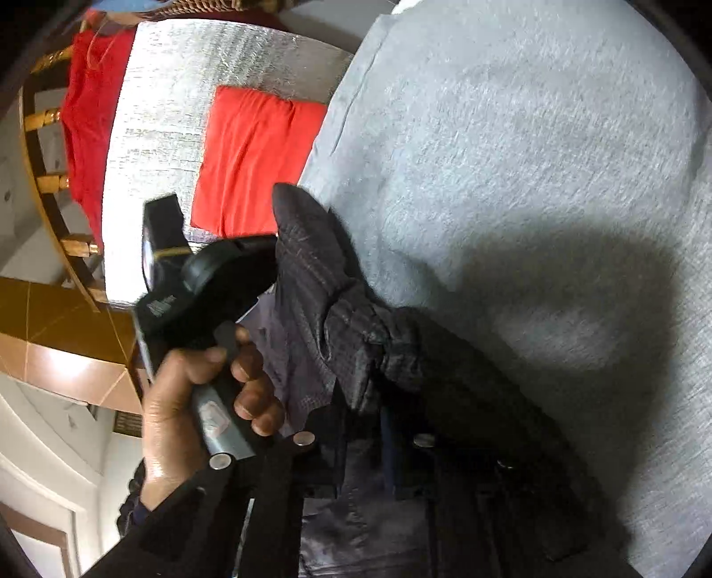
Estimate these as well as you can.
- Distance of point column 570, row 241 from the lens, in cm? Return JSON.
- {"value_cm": 6.1}
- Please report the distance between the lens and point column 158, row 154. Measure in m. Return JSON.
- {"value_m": 0.491}
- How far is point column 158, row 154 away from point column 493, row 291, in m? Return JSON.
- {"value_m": 0.813}
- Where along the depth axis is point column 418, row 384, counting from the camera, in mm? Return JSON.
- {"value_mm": 95}
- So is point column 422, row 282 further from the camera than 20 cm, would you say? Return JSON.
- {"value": false}
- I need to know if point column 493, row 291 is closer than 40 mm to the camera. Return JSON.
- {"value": false}
